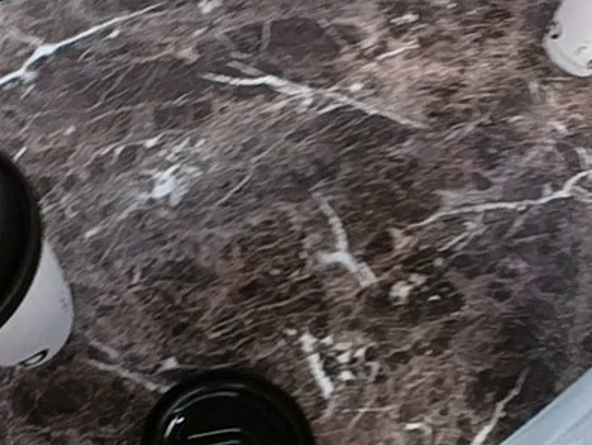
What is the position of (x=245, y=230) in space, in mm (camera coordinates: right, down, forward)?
(-31, 5, 314)

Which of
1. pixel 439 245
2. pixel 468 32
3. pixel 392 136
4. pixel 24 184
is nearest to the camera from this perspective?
pixel 24 184

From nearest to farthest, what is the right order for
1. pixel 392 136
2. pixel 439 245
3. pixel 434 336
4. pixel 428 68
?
pixel 434 336, pixel 439 245, pixel 392 136, pixel 428 68

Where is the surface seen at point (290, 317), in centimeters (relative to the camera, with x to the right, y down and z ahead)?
(-0.3, 5.5, 29.4)

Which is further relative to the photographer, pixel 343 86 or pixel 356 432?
pixel 343 86

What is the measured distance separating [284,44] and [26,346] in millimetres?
287

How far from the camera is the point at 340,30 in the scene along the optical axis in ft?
1.330

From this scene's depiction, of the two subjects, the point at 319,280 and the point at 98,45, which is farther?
the point at 98,45

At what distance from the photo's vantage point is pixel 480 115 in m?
0.389

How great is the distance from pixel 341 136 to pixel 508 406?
212 millimetres

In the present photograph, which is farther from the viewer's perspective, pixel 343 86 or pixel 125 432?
pixel 343 86

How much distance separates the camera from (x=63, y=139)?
32.4cm

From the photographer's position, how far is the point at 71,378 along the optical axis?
0.260 metres

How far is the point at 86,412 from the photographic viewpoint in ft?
0.829

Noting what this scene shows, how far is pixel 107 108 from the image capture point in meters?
0.339

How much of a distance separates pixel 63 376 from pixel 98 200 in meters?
0.110

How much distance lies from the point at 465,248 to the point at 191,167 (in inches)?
7.38

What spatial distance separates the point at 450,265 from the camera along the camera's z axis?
32.4 centimetres

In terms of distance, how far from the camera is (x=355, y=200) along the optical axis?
13.17 inches

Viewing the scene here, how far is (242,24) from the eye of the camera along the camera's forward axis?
15.44 inches

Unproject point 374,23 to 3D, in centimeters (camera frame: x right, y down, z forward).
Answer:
(6.5, -17.1, 41.7)

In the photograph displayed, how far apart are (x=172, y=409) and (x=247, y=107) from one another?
8.27 inches

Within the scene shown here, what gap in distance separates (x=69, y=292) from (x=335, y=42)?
0.272m
